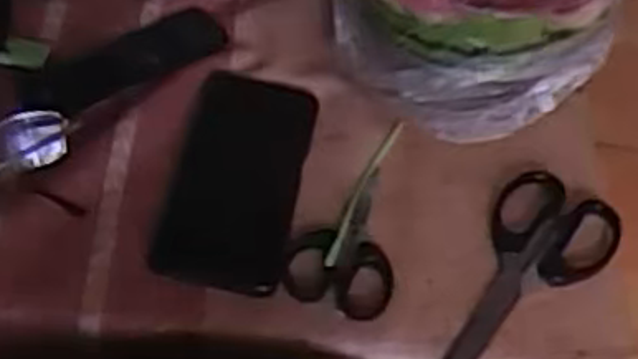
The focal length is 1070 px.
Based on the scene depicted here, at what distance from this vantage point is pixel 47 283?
1.957 feet

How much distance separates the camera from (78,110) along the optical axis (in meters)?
0.653

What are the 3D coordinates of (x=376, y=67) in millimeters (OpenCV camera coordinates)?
(35, -70, 673)

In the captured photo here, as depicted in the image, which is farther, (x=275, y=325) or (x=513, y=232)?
(x=513, y=232)

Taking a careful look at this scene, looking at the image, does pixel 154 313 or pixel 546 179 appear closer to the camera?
pixel 154 313

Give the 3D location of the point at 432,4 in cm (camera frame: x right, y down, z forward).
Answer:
(6.3, -9.9, 61.3)

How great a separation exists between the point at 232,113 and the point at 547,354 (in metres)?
0.245

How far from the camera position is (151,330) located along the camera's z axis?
23.21 inches

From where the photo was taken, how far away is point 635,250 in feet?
3.944

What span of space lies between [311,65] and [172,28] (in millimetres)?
97

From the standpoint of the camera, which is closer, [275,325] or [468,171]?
[275,325]

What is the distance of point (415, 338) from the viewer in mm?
611

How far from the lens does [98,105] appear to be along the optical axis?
0.659 meters

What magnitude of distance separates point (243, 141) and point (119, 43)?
10.8 centimetres

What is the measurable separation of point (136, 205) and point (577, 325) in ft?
0.880

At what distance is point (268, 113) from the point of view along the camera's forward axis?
69.9 cm

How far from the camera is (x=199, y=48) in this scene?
0.721 m

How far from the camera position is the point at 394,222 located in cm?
66.5

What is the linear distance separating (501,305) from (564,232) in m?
0.069

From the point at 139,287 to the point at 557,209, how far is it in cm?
26.1

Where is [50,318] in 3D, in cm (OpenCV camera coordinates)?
(-15.0, 7.7, 58.7)
